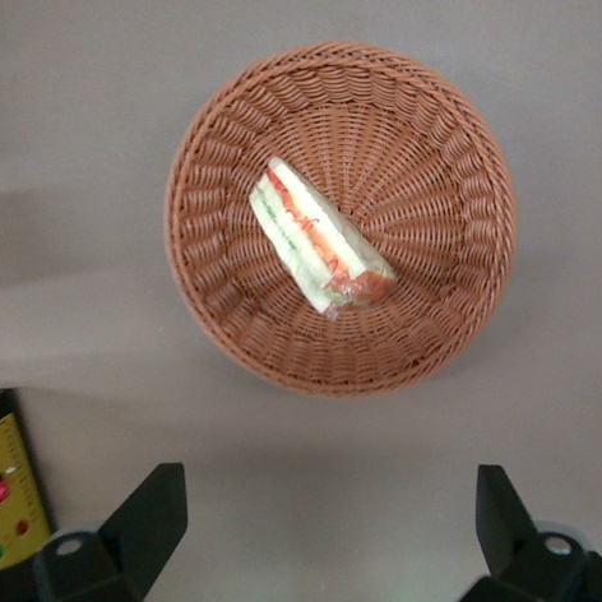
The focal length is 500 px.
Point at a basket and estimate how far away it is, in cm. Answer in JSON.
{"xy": [458, 154], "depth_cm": 41.5}
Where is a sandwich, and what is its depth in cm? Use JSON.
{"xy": [322, 242], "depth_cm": 36.3}
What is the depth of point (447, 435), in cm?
52.3
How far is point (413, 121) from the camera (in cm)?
42.1
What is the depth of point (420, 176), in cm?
43.4
